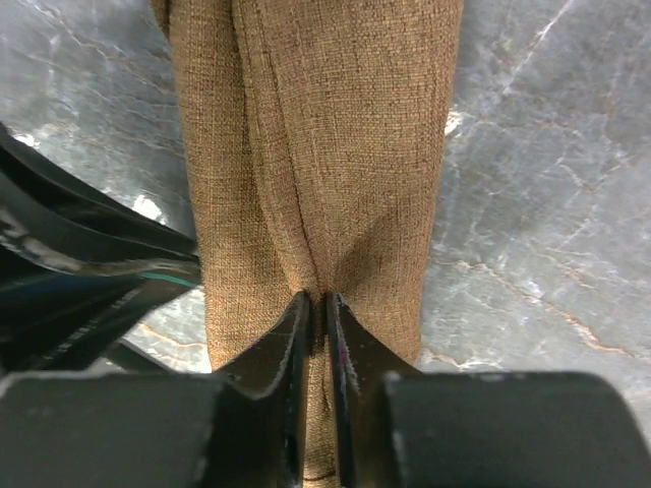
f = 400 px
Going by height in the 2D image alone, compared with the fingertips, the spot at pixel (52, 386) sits lower.
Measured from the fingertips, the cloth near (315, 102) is 7.0 cm away.
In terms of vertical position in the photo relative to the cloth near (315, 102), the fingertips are further down.
